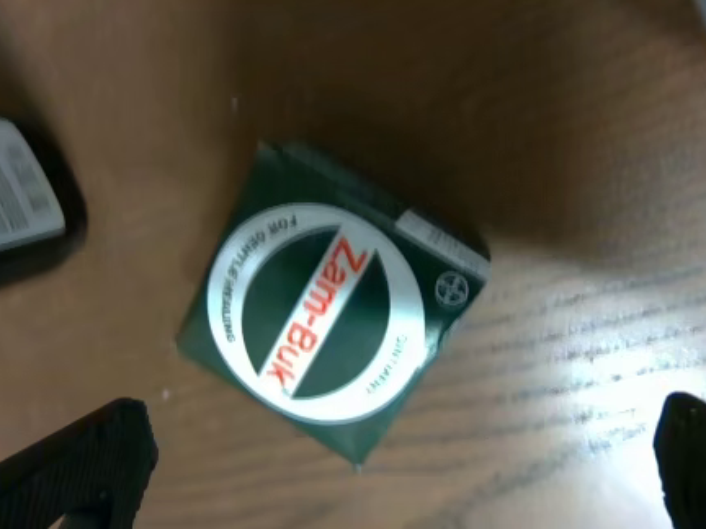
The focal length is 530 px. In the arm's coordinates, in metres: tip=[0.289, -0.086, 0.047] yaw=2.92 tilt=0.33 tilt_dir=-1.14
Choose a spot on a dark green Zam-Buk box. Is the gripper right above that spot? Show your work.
Dark green Zam-Buk box: at (342, 286)
Going straight down, the gripper lands at: (415, 353)
Gap right in the picture: about -0.018 m
Gap up in the picture: about 0.015 m
Picture right, in the arm's axes = (cos(yaw), sin(yaw)) = (cos(2.92), sin(2.92)) = (-0.976, 0.220)
Picture up, in the arm's axes = (-sin(yaw), cos(yaw)) = (-0.220, -0.976)
Move = gap right * picture right + gap up * picture up = -0.018 * (-0.976, 0.220) + 0.015 * (-0.220, -0.976) = (0.014, -0.019) m
Goal = tip + move = (0.289, -0.086) + (0.014, -0.019) = (0.303, -0.105) m
Distance to move = sqrt(0.014^2 + (-0.019)^2) = 0.024 m
Lined up (within 0.02 m)? 0.024 >= 0.02, so no
